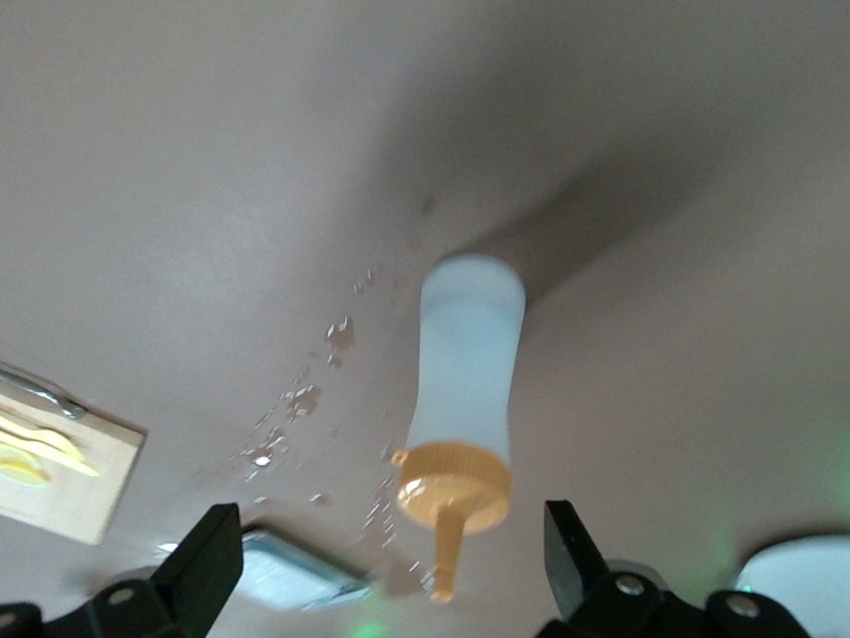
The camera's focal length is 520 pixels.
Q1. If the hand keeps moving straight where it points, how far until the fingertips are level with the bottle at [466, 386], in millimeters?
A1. 101 millimeters

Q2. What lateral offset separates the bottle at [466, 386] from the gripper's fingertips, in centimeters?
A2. 3 centimeters to the right

